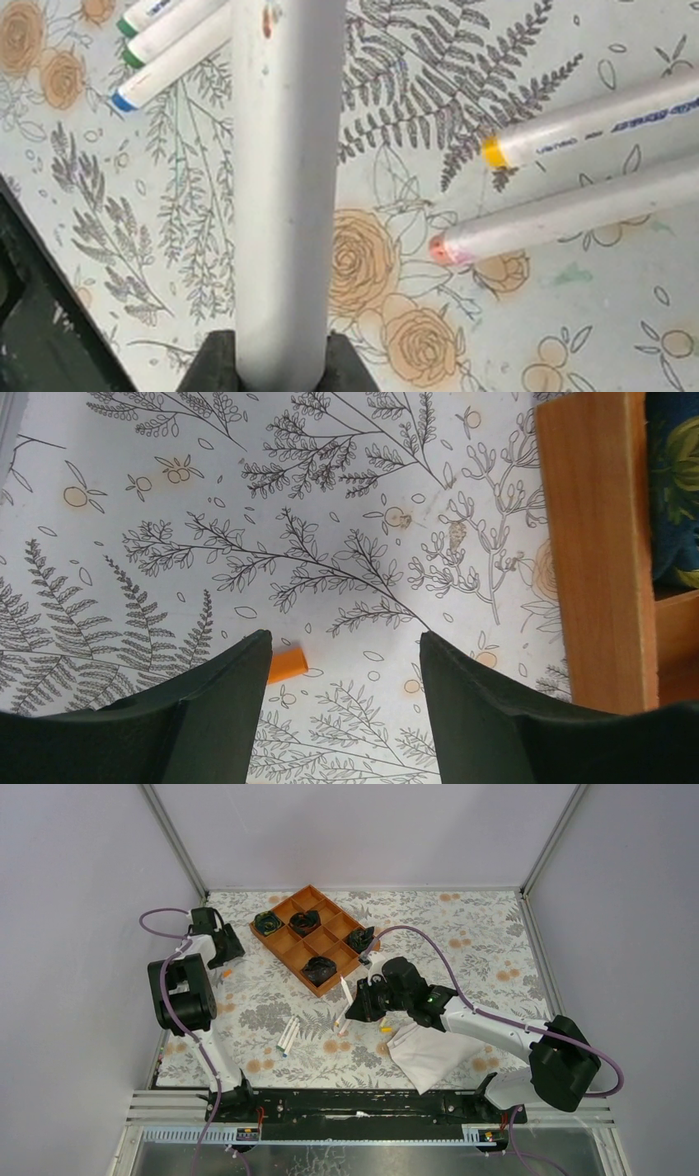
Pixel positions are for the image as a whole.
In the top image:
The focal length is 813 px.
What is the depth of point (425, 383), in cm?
28.0
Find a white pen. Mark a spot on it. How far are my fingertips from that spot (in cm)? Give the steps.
Where the fingertips would meet: pixel (282, 344), depth ≈ 14.9 cm
White pen: pixel (283, 129), depth ≈ 9.3 cm
Ahead = object depth - fingertip depth = 9.3 - 14.9 = -5.6 cm
Right of the fingertips ≈ 0.0 cm
Down from the fingertips ≈ -3.1 cm
Straight-line distance = sqrt(ahead^2 + right^2 + down^2) = sqrt((-5.6)^2 + 0.0^2 + (-3.1)^2) = 6.4 cm
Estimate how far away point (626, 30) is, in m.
0.245
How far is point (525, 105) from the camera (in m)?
0.262
